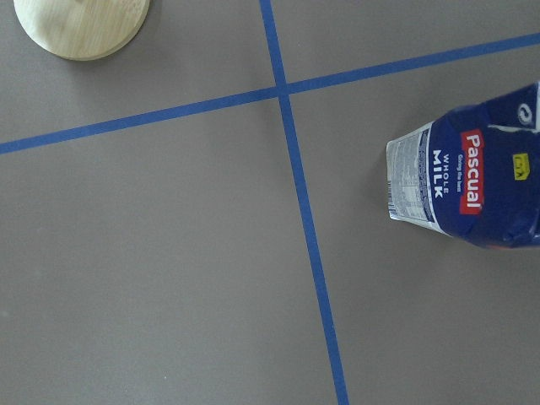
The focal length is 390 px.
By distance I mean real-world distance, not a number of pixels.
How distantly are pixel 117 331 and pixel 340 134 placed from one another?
0.280 m

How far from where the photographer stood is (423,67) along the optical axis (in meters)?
0.358

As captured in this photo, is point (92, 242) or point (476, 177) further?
point (92, 242)

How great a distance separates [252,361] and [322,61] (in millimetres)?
287

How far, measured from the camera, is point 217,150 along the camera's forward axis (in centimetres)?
36.6

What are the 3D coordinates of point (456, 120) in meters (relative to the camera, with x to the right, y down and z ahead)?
(0.107, -0.048, 0.224)

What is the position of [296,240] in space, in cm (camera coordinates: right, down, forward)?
(2.4, 3.4, 36.5)

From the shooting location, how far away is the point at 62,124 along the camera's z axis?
0.371 m

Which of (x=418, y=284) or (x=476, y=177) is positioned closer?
(x=476, y=177)

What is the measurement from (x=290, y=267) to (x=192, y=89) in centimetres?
18.9

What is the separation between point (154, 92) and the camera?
0.367 meters

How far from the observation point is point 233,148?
1.200 ft

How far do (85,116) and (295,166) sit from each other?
0.204 meters

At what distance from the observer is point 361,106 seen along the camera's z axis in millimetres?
361

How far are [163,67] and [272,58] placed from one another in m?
0.102

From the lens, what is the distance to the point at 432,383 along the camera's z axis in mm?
363

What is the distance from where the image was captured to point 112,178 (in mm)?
370

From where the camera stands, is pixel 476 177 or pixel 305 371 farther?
pixel 305 371

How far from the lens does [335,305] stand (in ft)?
1.197

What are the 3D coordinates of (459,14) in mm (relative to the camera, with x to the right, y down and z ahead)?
(172, -173, 356)

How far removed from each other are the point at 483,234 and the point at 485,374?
0.233m
